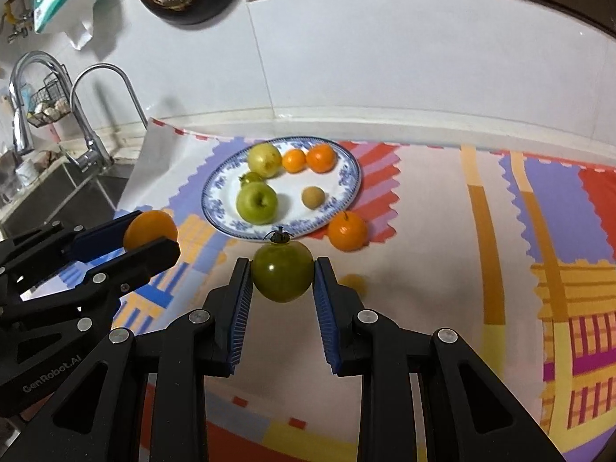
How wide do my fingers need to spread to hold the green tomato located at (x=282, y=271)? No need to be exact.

0.03 m wide.

